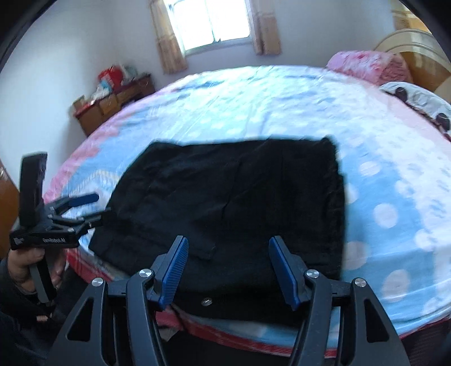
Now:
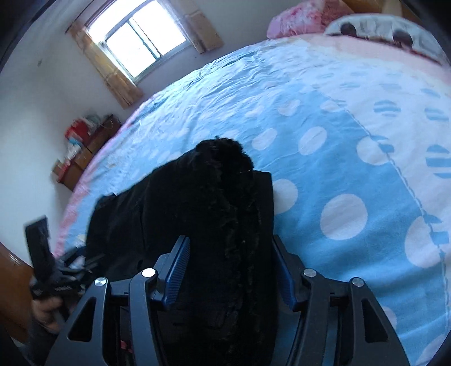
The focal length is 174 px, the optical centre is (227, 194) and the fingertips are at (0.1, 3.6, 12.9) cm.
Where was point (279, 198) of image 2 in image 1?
[348, 194]
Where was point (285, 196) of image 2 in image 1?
[352, 194]
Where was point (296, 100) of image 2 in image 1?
[359, 138]
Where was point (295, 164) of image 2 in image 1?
[357, 178]
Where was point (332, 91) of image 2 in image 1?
[384, 143]
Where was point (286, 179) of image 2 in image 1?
[352, 184]
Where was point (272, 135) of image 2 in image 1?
[342, 154]
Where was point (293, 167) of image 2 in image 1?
[356, 178]
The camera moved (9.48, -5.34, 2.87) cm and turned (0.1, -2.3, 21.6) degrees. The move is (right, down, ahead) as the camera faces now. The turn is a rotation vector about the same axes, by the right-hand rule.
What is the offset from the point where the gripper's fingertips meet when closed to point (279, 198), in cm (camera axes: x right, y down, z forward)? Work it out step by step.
Match in image 1: (348, 194)
Lens distortion: too large to triangulate
Depth ~ 12.4 cm
Right of the camera = (x - centre x) * depth / focal length = (279 - 227) * 12.4 / 174 = 3.7 cm
Down from the camera = (y - centre y) * depth / focal length = (198 - 194) * 12.4 / 174 = 0.3 cm
Offset = (right, down, depth) - fingertips = (3.7, 0.3, 12.4) - (0.1, 3.6, 12.9) = (3.6, -3.3, -0.5) cm
Would closing now pinch that exact spot? no
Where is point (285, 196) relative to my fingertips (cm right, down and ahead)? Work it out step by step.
Match in image 1: (352, 194)
Lens distortion: too large to triangulate
Depth ~ 12.1 cm
Right of the camera ~ 4.2 cm
Down from the camera ~ 0.2 cm
Offset = (right, down, depth) - fingertips = (4.2, 0.2, 12.1) - (0.1, 3.6, 12.9) = (4.1, -3.4, -0.8) cm
Would closing now pinch that exact spot? no
